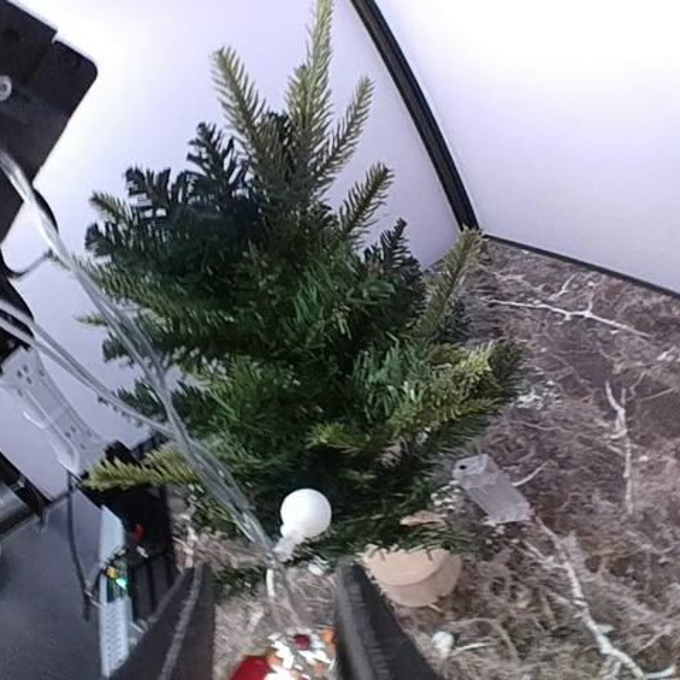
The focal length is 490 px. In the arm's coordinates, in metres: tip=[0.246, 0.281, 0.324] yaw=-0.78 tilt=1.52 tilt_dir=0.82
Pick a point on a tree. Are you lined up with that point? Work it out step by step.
Tree: at (335, 374)
Where the gripper would land if it went straight down: below the image
Gap right in the image ≈ 0.006 m
Gap up in the image ≈ 0.154 m
Image right, in the arm's axes = (cos(yaw), sin(yaw)) = (cos(-0.78), sin(-0.78)) = (0.711, -0.703)
Image up, in the arm's axes = (-sin(yaw), cos(yaw)) = (0.703, 0.711)
Move = gap right * image right + gap up * image up = 0.006 * (0.711, -0.703) + 0.154 * (0.703, 0.711) = (0.113, 0.105) m
Goal = tip + move = (0.246, 0.281) + (0.113, 0.105) = (0.359, 0.386) m
Distance to move = sqrt(0.113^2 + 0.105^2) = 0.154 m
Lined up (within 0.02 m)? 0.154 >= 0.02, so no
